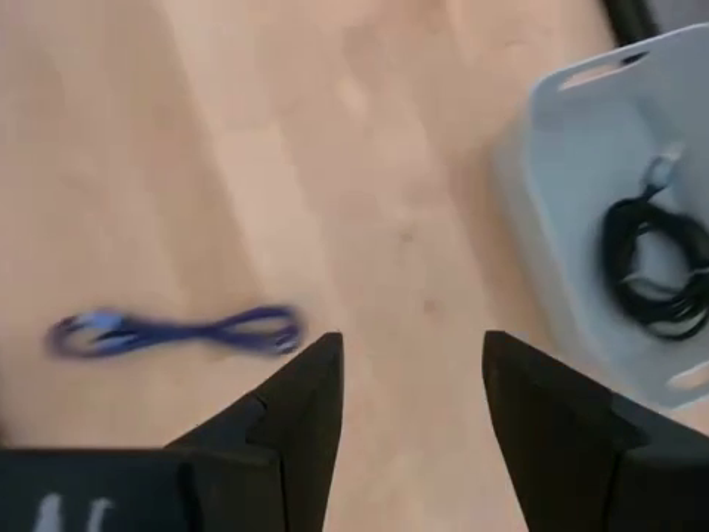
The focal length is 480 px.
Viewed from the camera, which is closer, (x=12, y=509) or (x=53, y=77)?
(x=12, y=509)

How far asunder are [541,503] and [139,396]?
0.284 m

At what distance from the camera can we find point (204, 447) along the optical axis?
0.058m

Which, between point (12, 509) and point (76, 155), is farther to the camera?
point (76, 155)

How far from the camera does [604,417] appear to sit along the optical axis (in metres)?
0.064

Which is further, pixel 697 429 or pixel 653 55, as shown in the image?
pixel 697 429

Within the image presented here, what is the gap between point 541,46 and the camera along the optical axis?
0.336 meters

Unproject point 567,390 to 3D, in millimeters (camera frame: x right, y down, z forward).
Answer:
(33, 19, 73)

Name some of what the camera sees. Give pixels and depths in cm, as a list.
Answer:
- grey bin [563,192]: 32.8 cm

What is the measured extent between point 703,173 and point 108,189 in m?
0.388

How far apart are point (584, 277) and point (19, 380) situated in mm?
372

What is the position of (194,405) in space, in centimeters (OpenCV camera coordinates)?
(-10.2, 8.9, 30.5)

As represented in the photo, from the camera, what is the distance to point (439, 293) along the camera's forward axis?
1.053ft

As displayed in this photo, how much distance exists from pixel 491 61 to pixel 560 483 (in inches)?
12.69

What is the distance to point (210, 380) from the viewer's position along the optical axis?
1.006 feet

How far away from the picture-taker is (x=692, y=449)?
0.055 meters

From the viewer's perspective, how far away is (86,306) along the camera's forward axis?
0.996 feet

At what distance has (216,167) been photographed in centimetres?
31.5
